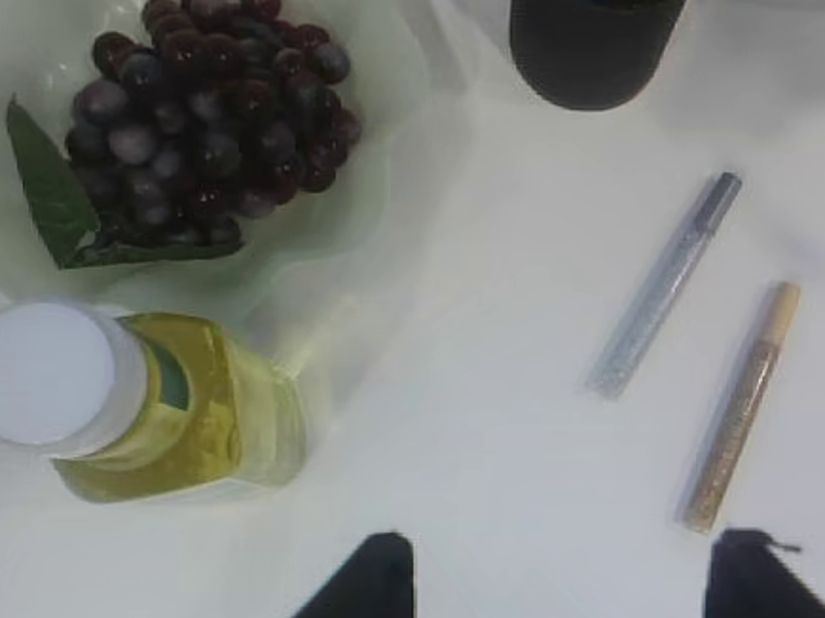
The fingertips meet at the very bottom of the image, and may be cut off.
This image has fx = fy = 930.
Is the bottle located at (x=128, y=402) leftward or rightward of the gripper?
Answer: left
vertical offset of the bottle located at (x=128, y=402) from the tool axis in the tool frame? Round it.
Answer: 1 in down
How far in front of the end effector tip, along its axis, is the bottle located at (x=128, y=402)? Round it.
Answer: 5 in
